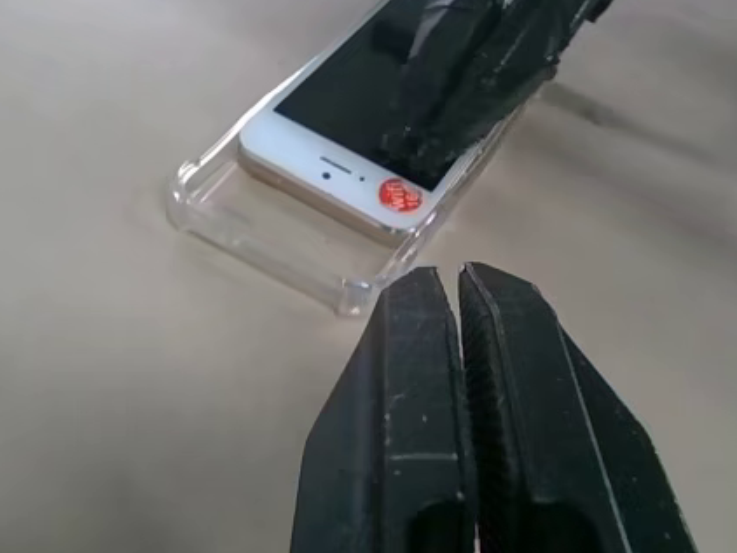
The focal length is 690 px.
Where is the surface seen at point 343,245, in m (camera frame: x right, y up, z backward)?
(-0.006, 0.008, -0.173)

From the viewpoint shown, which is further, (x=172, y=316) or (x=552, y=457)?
(x=172, y=316)

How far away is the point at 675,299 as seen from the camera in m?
0.172

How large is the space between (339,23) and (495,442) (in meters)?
0.201

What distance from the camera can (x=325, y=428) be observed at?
70mm

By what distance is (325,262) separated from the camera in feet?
0.552

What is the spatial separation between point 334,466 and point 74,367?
9.3cm

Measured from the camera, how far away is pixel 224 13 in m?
0.231

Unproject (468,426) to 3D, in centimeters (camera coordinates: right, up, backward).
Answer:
(1.0, -1.4, -6.6)

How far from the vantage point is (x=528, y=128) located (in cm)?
21.3

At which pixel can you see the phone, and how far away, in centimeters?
(355, 105), 19.4 centimeters

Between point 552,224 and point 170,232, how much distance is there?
10.0cm

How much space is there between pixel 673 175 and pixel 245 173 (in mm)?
127

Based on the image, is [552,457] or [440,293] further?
[440,293]

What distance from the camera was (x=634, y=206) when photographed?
194 millimetres

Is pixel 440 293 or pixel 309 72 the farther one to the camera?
pixel 309 72

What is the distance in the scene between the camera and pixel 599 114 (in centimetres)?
22.2

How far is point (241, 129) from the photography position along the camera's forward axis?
0.183 m
